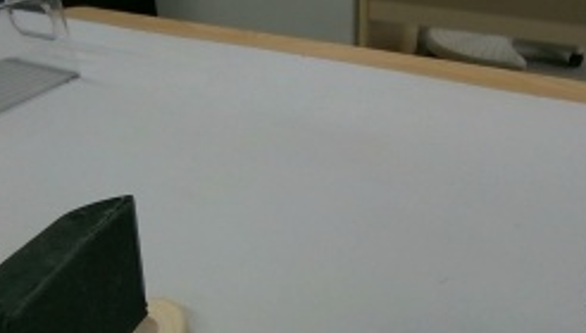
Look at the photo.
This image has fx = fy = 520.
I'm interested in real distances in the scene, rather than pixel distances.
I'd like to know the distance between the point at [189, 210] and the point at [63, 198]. ~3.0 in.
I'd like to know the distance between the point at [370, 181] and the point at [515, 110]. ~5.6 in.
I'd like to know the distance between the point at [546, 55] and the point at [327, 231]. ~81.2 in.
